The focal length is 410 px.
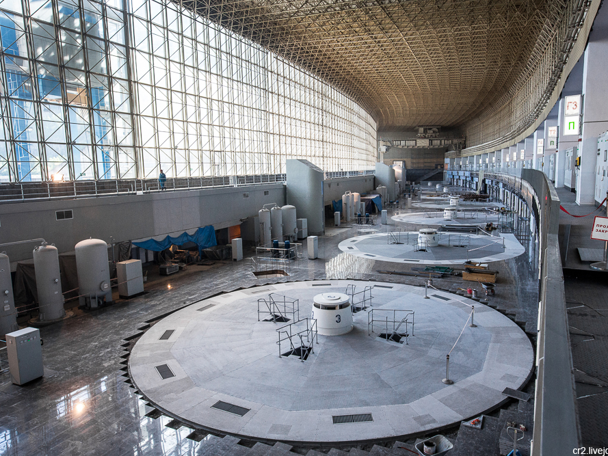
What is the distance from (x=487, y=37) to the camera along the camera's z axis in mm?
43483

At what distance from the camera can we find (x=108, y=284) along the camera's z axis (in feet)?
57.3

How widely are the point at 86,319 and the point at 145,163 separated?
48.0 feet

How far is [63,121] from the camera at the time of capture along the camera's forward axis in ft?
72.6

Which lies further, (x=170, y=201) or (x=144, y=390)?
(x=170, y=201)

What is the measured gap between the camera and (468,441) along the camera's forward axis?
7.68 meters

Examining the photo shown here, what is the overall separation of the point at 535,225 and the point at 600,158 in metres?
4.63

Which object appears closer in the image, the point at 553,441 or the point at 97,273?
the point at 553,441

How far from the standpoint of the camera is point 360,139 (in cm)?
7704

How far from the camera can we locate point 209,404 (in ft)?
31.3

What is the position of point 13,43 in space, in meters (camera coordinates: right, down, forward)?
(-13.76, -8.75, 20.07)

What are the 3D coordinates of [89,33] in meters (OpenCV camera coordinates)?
(-12.03, -10.93, 23.71)

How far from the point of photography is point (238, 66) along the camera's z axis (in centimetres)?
3656

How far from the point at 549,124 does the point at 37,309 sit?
1477 inches

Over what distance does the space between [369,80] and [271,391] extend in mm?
60461

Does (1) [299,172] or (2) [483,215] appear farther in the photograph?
(2) [483,215]

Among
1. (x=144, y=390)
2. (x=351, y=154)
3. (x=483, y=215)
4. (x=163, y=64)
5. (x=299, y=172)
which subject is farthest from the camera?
(x=351, y=154)

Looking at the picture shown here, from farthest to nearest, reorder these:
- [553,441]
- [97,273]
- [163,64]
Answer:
[163,64]
[97,273]
[553,441]

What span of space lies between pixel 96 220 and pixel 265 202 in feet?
47.6

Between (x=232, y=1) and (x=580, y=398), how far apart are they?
3513cm

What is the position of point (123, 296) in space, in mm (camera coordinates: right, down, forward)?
(-7907, 3000, 18426)

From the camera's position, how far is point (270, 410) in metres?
9.17

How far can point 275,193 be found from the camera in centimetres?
3352
